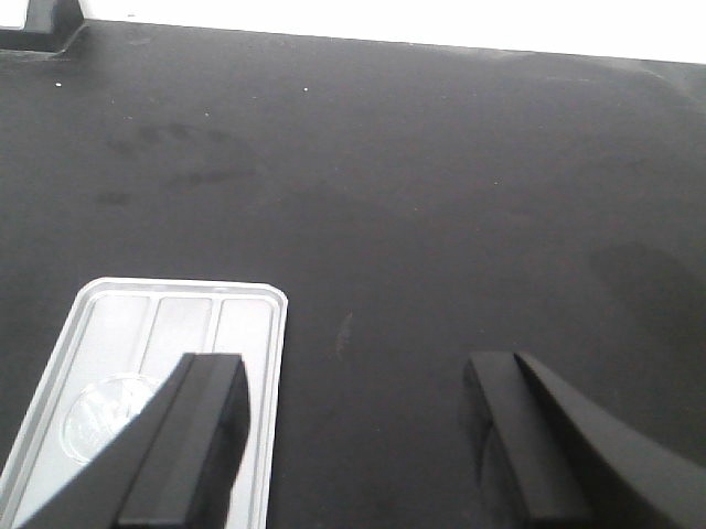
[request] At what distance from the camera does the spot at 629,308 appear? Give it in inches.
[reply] That's 17.0 in.
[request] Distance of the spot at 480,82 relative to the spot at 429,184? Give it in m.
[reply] About 0.210 m.
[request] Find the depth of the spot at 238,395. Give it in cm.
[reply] About 10.4 cm.
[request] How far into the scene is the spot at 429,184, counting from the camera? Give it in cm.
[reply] Looks like 51.6 cm.
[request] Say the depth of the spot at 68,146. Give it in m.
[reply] It's about 0.512 m away.
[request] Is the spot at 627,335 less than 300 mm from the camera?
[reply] no
